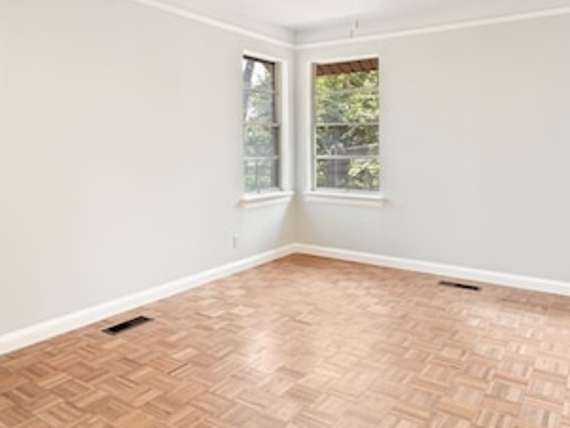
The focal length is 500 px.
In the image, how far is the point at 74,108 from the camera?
10.8ft

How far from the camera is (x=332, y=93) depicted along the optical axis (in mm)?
5594

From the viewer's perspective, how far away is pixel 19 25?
288cm

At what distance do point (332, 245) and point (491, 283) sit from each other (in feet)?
5.38

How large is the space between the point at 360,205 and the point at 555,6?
2.53 metres

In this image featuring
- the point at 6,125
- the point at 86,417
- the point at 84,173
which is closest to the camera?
the point at 86,417

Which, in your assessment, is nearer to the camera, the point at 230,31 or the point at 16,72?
the point at 16,72

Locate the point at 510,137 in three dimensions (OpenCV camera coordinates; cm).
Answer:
(200, -72, 464)

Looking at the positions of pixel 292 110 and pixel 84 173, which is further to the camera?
pixel 292 110

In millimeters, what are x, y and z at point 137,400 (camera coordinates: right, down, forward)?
(-763, 930, 2571)

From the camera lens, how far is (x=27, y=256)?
3.10m

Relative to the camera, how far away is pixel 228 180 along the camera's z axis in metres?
4.87

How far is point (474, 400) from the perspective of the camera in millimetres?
2725

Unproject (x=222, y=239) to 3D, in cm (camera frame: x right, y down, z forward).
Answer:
(-63, 23, 486)

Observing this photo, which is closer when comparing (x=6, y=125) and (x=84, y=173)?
(x=6, y=125)

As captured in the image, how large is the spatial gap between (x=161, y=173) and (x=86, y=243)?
911 mm

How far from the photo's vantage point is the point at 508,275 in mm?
4814

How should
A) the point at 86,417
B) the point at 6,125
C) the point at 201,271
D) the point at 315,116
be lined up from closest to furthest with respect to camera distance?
the point at 86,417, the point at 6,125, the point at 201,271, the point at 315,116

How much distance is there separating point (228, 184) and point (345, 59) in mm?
1950

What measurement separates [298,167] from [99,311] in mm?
2994

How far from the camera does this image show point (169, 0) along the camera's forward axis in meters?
3.96

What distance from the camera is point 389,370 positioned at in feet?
9.93

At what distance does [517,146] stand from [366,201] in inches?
60.1
